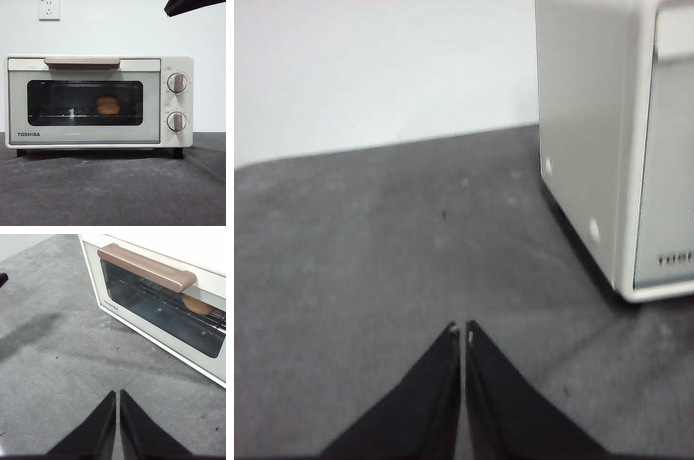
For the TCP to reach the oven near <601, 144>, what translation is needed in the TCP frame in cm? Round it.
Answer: Right by 8 cm, up by 3 cm, forward by 15 cm.
